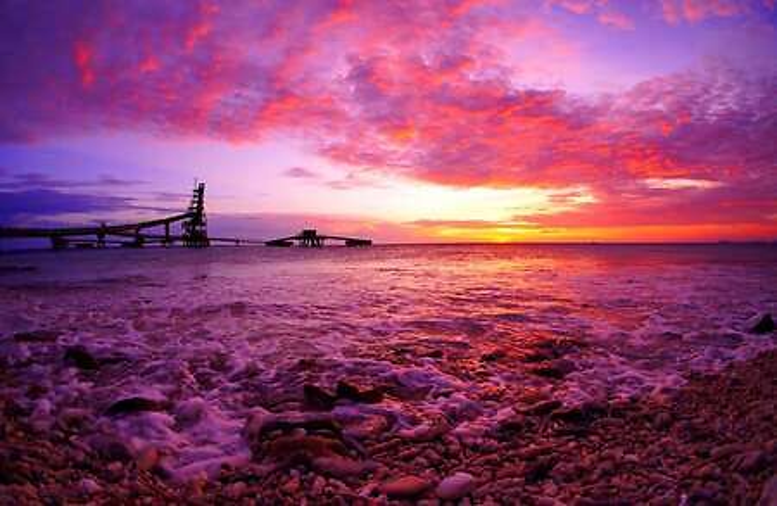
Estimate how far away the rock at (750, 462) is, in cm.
308.0
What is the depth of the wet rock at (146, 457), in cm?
353.3
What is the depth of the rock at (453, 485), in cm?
313.1
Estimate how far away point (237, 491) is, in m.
3.152
